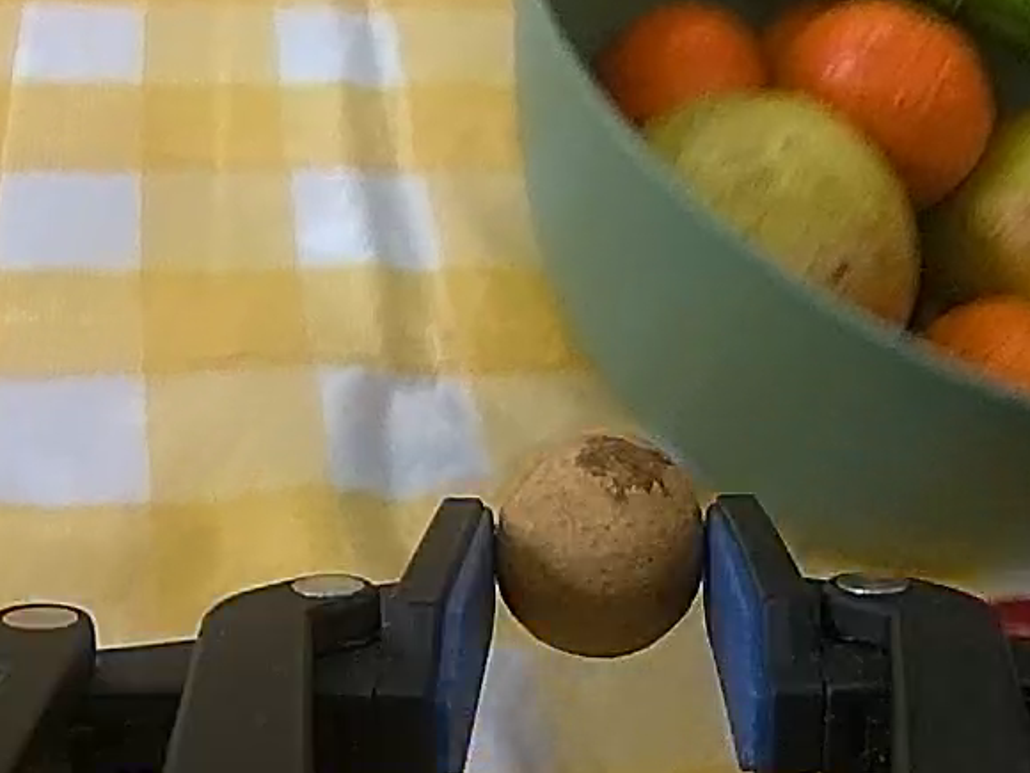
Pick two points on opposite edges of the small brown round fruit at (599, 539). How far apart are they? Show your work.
Physical size ≈ 2.6 cm
Opposite edges: (599, 430), (599, 658)
Size in pixels = 658 - 430 = 228 px
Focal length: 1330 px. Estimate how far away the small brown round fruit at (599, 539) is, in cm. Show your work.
Distance from the camera = focal length * physical size / size in pixels = 1330 * 2.6 / 228 = 15.2 cm
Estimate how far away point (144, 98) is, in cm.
28.2
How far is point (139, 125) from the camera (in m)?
0.276
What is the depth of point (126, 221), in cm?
25.7
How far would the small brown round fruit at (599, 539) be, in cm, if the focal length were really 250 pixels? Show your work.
Distance from the camera = focal length * physical size / size in pixels = 250 * 2.6 / 228 = 2.9 cm
